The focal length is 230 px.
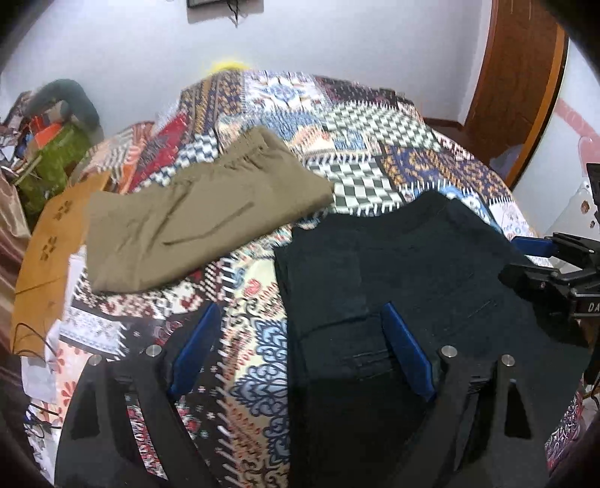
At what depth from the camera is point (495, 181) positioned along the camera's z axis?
313 millimetres

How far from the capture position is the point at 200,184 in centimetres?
27.8

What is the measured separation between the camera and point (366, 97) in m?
0.49

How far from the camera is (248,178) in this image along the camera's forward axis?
261 mm

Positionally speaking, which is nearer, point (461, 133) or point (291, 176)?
point (291, 176)

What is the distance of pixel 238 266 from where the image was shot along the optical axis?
207mm

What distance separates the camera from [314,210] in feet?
0.74

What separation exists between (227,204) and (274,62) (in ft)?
4.35

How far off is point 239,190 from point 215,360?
0.18m

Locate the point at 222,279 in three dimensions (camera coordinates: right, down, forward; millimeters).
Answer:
(-73, 34, 204)

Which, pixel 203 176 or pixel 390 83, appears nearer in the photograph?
pixel 203 176

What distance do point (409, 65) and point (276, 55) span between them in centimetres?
99.9

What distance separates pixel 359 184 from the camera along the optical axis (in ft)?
0.90

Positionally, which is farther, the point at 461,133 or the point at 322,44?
the point at 461,133

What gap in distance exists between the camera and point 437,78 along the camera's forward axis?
1.31 meters

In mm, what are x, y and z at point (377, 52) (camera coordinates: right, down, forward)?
(513, -1284, 1110)

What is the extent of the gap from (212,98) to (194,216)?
1.284 feet

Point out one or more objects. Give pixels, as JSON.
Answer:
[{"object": "black pants", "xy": [405, 263]}]
